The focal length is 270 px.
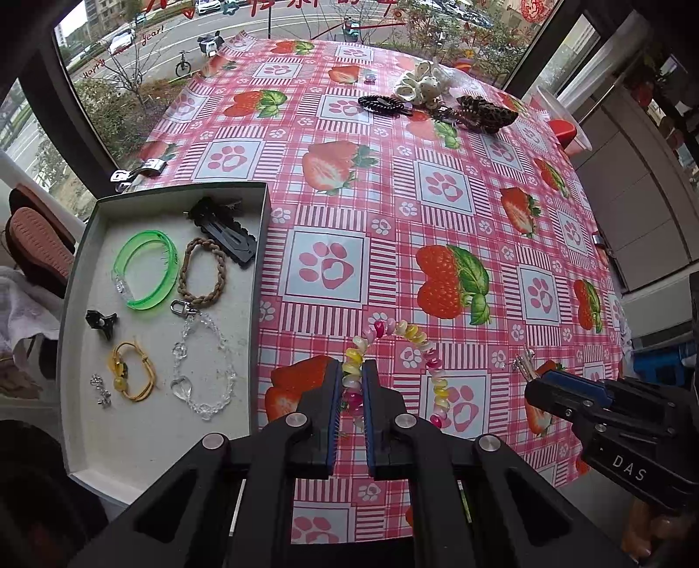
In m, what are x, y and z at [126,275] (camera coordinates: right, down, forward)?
(-0.222, -0.023, 0.195)

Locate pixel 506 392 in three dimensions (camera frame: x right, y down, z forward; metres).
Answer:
(0.157, 0.096, 0.230)

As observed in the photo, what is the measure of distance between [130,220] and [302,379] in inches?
9.81

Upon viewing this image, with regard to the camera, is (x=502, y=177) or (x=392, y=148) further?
(x=502, y=177)

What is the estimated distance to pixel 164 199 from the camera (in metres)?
0.205

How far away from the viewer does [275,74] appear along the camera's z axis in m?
0.320

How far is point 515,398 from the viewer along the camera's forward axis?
23.0cm

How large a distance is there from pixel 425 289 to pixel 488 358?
94mm

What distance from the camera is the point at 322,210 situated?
25.1 cm

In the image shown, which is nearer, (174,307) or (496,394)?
(174,307)

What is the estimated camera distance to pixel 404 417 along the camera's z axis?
0.080m

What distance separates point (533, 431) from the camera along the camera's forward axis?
0.220 metres

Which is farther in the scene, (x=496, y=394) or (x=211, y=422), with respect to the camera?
(x=496, y=394)

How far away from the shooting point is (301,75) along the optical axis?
1.071ft

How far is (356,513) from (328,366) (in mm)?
168

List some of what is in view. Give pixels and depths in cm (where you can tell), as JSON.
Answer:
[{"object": "yellow cord bracelet", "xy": [133, 372]}, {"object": "cream scrunchie", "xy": [415, 85], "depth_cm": 32.5}, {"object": "green bangle", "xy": [147, 271]}, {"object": "tablecloth", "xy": [437, 227], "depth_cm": 26.8}, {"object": "black clip", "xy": [227, 234], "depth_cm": 22.0}, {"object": "leopard-print clip", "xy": [487, 114], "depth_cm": 31.1}]

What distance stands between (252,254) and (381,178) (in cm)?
16.0

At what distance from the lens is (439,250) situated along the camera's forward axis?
260 mm
